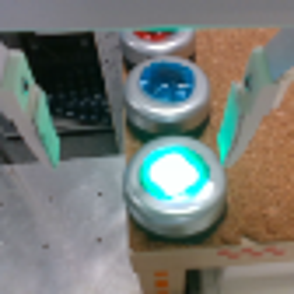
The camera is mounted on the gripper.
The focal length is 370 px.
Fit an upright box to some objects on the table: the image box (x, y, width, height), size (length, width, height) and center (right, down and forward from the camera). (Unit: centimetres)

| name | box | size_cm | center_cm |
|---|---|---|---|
| round silver push light | [122, 136, 102, 102] | [6.4, 6.4, 4.0] | [1.8, 2.9, 24.9] |
| round silver push light | [126, 56, 84, 77] | [6.3, 6.1, 4.4] | [1.8, -3.6, 29.5] |

